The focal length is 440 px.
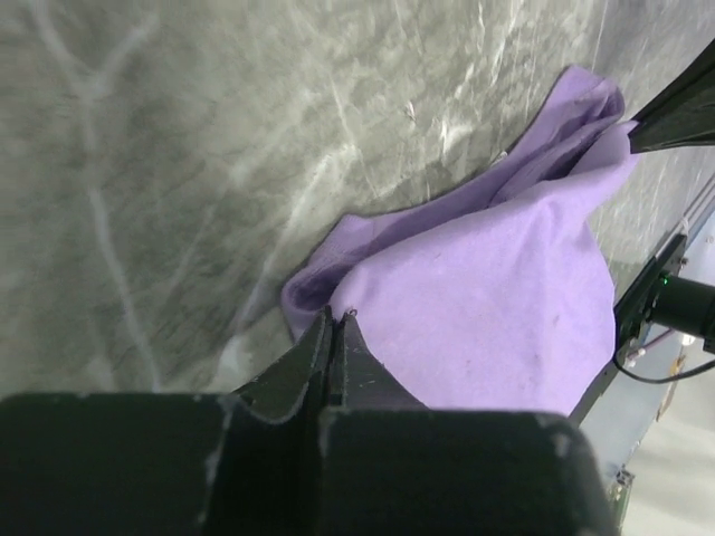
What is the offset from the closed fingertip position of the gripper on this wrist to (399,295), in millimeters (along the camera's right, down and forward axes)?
(24, -7, 36)

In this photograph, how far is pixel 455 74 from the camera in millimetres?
193

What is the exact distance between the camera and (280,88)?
0.459 ft

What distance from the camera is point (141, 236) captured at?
0.125m

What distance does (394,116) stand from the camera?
177 millimetres

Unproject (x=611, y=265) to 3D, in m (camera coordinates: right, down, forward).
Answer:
(0.247, -0.005, 0.419)

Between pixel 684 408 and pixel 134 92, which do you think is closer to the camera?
pixel 134 92

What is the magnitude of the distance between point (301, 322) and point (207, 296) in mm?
38

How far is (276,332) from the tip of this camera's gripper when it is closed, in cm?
3.2

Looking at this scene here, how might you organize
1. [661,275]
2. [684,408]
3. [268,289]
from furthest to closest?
[684,408], [661,275], [268,289]

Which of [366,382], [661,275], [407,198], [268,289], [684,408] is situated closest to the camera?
[366,382]

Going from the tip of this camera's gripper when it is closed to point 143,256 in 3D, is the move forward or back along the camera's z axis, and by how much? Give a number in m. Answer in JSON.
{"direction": "back", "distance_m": 0.022}

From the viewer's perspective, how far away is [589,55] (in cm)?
26.9

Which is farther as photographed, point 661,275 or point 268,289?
point 661,275

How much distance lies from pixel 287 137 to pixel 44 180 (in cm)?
7.1

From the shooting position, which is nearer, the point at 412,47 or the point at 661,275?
the point at 412,47

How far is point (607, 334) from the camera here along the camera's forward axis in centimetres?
32.7

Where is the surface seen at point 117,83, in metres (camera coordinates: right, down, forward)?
(-0.061, -0.048, 0.110)

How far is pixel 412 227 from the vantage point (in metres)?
0.200

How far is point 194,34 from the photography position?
0.389ft

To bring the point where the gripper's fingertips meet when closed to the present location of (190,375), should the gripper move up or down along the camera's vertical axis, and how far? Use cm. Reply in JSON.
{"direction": "down", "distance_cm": 1.8}

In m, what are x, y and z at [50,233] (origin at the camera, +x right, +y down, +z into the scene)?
(-0.078, -0.009, 0.110)

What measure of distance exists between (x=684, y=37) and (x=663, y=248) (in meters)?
0.263

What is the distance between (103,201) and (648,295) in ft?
1.886

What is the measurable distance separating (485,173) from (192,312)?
161 millimetres

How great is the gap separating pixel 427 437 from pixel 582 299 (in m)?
0.302

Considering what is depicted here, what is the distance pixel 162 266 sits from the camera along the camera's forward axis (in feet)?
0.433
